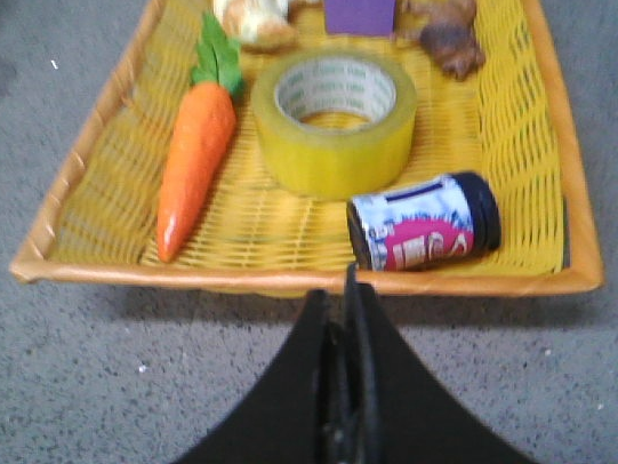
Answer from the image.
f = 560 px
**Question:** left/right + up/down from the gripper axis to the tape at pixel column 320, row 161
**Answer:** left: 11 mm, then down: 42 mm

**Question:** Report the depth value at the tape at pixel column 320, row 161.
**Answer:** about 345 mm

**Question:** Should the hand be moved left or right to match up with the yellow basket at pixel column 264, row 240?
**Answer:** left

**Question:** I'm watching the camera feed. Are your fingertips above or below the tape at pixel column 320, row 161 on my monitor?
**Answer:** below

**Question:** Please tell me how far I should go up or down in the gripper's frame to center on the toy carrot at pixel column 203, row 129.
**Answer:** down: 33 mm

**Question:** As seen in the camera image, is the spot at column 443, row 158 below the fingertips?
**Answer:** no

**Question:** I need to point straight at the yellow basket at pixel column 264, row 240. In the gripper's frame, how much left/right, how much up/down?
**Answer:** left: 47 mm, then down: 92 mm

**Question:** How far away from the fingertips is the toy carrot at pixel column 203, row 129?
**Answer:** about 287 mm

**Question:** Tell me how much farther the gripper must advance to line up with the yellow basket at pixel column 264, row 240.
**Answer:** about 220 mm

